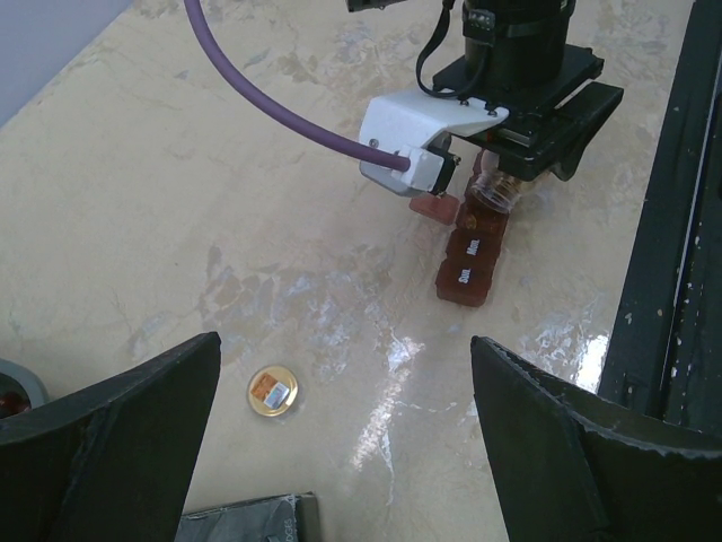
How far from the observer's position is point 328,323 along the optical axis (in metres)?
0.35

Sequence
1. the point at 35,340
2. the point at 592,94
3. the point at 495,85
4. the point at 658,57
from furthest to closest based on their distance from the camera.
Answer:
the point at 658,57, the point at 35,340, the point at 592,94, the point at 495,85

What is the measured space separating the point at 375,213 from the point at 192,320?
0.18 metres

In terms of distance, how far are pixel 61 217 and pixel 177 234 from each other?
0.459 ft

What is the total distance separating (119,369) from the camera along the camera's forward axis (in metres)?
0.36

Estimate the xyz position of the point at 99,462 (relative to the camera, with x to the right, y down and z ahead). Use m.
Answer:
(-0.049, 0.034, 0.080)

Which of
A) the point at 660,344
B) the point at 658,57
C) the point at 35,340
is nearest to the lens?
the point at 660,344

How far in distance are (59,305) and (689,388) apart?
1.682 feet

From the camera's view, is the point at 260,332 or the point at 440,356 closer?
the point at 440,356

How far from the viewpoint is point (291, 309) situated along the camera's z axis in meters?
0.36

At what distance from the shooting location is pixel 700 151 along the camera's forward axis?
15.18 inches

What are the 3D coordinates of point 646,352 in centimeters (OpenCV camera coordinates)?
(20.1, 5.6, 31.4)

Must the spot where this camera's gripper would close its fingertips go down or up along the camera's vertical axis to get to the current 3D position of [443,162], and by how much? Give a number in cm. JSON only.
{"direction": "up", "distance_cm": 8.4}

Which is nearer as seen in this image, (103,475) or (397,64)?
(103,475)

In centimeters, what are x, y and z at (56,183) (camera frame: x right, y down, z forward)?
(-33.9, -9.9, 47.3)

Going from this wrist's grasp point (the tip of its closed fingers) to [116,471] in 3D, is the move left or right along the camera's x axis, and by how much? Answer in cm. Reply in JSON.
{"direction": "left", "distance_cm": 4.1}

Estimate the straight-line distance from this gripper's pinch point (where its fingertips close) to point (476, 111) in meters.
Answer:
0.17

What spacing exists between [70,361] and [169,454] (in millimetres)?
331

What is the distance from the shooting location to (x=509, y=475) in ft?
0.36

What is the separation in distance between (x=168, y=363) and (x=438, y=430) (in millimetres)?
235

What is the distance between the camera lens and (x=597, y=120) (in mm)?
275

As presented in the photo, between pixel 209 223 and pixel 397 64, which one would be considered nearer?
pixel 209 223

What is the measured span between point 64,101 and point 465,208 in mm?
515

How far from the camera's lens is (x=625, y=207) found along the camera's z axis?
0.37 meters

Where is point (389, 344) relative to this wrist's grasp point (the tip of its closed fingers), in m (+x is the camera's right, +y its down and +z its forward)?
(0.025, 0.030, 0.191)

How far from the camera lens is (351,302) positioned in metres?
0.36

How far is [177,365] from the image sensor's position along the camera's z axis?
0.11m
